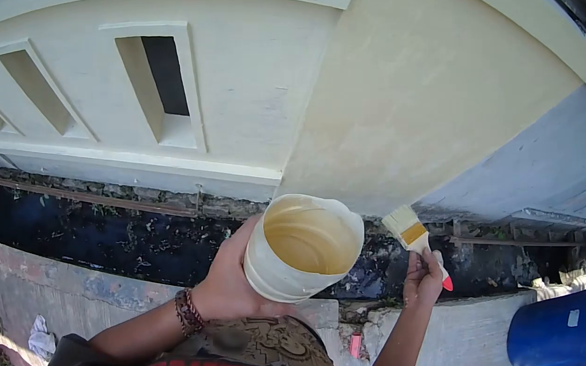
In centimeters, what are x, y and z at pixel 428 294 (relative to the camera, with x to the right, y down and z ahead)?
(24.2, 19.4, 44.2)

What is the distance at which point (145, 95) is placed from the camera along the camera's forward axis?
29.13 inches

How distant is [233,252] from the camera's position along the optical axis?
281 millimetres

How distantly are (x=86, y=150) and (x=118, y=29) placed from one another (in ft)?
2.314

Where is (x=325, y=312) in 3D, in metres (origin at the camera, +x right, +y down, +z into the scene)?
(0.163, 0.628, 1.296)

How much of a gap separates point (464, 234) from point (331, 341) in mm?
1137

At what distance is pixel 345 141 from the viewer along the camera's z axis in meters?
0.852

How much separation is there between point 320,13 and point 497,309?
191.4 centimetres

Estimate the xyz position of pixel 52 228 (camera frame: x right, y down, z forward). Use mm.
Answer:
(-1515, 280, 1337)

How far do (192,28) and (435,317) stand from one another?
1691mm

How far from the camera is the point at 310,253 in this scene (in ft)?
1.055

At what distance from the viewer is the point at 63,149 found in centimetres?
94.0

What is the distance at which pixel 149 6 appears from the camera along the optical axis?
0.406m

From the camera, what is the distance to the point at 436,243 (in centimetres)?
185.3

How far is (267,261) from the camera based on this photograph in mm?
219

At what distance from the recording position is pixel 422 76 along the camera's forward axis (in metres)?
0.560
